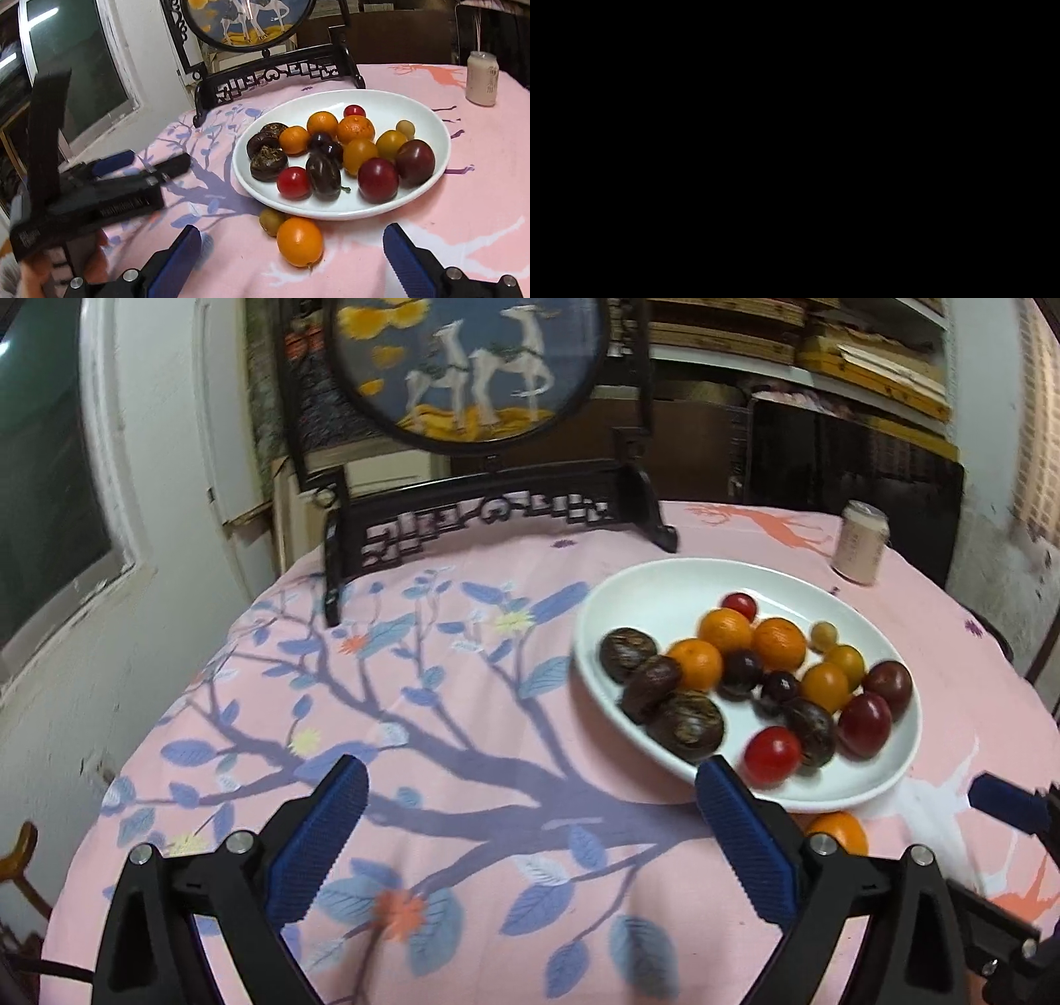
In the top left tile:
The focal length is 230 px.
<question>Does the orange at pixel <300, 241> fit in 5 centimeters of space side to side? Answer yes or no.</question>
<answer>yes</answer>
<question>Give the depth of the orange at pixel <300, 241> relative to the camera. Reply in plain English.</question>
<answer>Around 16.2 centimeters.</answer>
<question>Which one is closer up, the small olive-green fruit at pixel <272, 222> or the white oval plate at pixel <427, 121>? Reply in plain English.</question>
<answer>Should be the small olive-green fruit.</answer>
